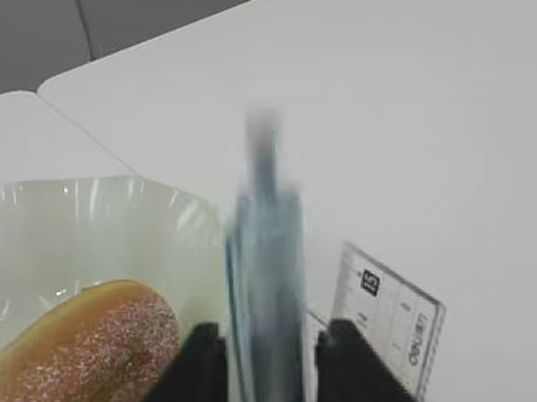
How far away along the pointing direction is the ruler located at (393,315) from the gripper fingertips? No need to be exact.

The ruler located at (393,315): 3 cm.

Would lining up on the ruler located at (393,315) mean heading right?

Yes

